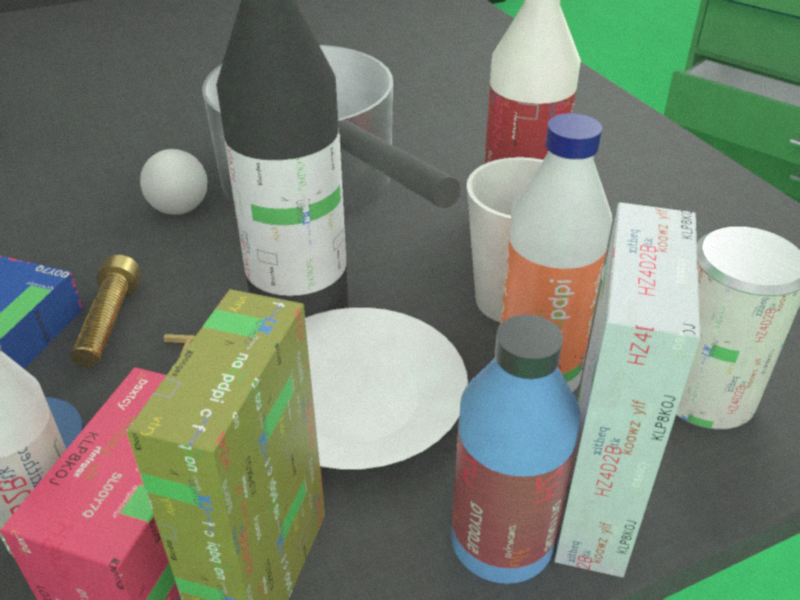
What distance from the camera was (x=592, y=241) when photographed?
47.0 cm

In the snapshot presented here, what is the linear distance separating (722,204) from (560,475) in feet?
1.450

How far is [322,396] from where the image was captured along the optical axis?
55.1 cm

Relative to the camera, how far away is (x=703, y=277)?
1.555ft

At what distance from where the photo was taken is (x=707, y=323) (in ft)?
1.586

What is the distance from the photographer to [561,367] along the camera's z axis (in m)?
0.533

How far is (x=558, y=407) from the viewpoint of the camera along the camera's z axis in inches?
14.85

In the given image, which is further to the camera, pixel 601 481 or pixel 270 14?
pixel 270 14

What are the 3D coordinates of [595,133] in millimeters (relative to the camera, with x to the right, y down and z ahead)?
(108, -92, 445)

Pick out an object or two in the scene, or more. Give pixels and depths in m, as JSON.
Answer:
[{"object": "bottle", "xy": [514, 454], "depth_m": 0.377}]

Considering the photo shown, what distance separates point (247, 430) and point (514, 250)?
22.3 cm

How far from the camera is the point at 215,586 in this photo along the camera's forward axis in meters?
0.377

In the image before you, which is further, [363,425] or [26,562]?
[363,425]

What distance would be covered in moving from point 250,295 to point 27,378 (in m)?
0.129

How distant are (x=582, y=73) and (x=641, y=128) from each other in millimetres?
143

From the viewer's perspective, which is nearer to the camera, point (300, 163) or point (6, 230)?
point (300, 163)

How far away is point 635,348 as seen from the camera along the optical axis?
1.133 feet

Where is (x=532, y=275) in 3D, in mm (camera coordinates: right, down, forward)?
(80, -15, 489)
